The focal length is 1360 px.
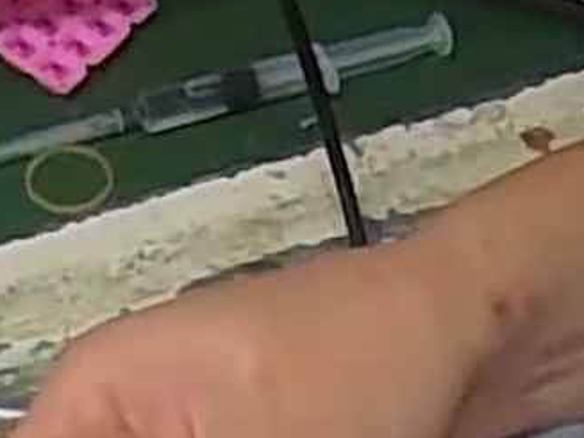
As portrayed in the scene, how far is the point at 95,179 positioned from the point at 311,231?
0.079 m

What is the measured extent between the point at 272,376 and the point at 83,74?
0.244 metres

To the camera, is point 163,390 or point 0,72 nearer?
point 163,390

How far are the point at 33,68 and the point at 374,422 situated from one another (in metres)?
0.266

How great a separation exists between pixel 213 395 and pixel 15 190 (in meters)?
0.205

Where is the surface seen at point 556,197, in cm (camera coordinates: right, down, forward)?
(5.9, -0.5, 32.0)

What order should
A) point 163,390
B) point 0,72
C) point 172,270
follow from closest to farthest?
point 163,390 < point 172,270 < point 0,72

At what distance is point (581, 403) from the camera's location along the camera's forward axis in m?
0.333

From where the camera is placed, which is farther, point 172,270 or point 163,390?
point 172,270

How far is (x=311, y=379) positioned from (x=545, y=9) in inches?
11.43

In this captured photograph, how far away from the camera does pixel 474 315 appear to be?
0.953 ft

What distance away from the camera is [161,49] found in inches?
19.85

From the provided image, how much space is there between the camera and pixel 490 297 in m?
0.295

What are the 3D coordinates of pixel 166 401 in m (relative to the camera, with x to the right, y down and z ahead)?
(-0.025, 0.037, 0.274)

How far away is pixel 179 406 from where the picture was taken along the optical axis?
0.899 ft

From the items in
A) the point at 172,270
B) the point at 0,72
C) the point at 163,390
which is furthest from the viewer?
the point at 0,72

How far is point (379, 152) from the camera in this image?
1.518 feet

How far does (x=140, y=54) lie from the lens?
0.499 metres

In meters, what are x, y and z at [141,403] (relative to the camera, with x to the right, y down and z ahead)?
(-0.030, 0.037, 0.274)

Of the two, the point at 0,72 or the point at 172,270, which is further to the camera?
the point at 0,72

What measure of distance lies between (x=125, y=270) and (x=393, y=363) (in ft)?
0.540

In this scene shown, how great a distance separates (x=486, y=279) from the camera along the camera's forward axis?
29.7 centimetres

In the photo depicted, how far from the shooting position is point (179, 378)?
275 millimetres
